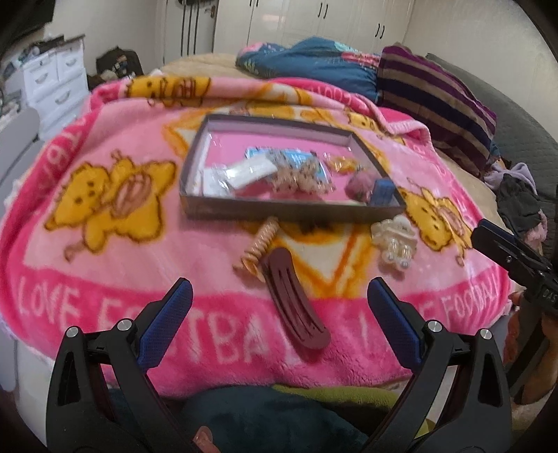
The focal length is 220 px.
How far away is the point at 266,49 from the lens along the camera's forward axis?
2.615 feet

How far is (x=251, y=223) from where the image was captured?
25.0 centimetres

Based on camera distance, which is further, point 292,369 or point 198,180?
point 198,180

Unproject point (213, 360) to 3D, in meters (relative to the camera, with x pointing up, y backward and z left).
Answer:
(-0.120, -0.152, 0.056)

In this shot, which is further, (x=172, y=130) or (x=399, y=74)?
(x=399, y=74)

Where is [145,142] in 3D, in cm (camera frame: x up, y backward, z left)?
(14.4, -31.7, 24.2)

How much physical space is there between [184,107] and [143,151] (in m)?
0.197

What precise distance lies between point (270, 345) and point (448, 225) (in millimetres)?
382

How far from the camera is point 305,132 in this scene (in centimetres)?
40.7

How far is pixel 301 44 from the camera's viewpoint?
0.655m

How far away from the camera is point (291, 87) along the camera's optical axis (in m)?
0.491

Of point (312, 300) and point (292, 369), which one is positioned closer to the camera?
point (292, 369)

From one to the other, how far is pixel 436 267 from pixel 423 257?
0.029 metres

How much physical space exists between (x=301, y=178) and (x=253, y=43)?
103.32 inches

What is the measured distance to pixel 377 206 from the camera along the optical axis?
0.259m

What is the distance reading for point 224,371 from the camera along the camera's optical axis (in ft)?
0.491

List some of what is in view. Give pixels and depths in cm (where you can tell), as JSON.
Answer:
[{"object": "orange spiral hair tie", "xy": [257, 247]}, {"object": "maroon barrette", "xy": [296, 303], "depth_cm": 19.4}]

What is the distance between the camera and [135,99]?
13.51 inches
